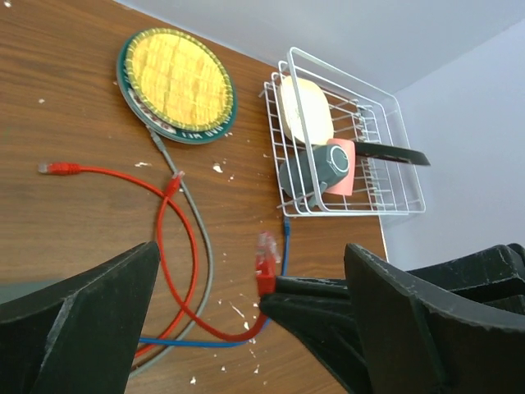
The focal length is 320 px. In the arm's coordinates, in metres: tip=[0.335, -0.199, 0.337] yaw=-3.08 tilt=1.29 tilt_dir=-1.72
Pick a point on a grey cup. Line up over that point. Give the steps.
Grey cup: pixel (308, 172)
Where the gripper would land: (101, 298)
Gap right in the picture ≈ 0.272 m
Gap up in the picture ≈ 0.217 m
Picture right, in the arm's axes = (cos(yaw), sin(yaw)) = (cos(-3.08), sin(-3.08)) = (-0.998, -0.062)
Picture up, in the arm's axes = (-sin(yaw), cos(yaw)) = (0.062, -0.998)
Move = gap right × picture right + gap up × picture up = 0.272 × (-0.998, -0.062) + 0.217 × (0.062, -0.998) = (-0.258, -0.233) m
Target = tip + move = (0.335, -0.199) + (-0.258, -0.233) = (0.077, -0.432) m
Distance to move = √((-0.258)² + (-0.233)²) = 0.348 m
Already lined up (within 0.02 m)? 0.348 ≥ 0.02, so no
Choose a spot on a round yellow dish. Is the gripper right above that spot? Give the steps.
Round yellow dish: pixel (175, 86)
Where the gripper would land: (101, 298)
Gap right in the picture ≈ 0.044 m
Gap up in the picture ≈ 0.326 m
Picture right, in the arm's axes = (cos(yaw), sin(yaw)) = (cos(-3.08), sin(-3.08)) = (-0.998, -0.062)
Picture up, in the arm's axes = (-sin(yaw), cos(yaw)) = (0.062, -0.998)
Move = gap right × picture right + gap up × picture up = 0.044 × (-0.998, -0.062) + 0.326 × (0.062, -0.998) = (-0.024, -0.328) m
Target = tip + move = (0.335, -0.199) + (-0.024, -0.328) = (0.311, -0.527) m
Distance to move = √((-0.024)² + (-0.328)²) = 0.329 m
Lined up (within 0.02 m)? 0.329 ≥ 0.02, so no
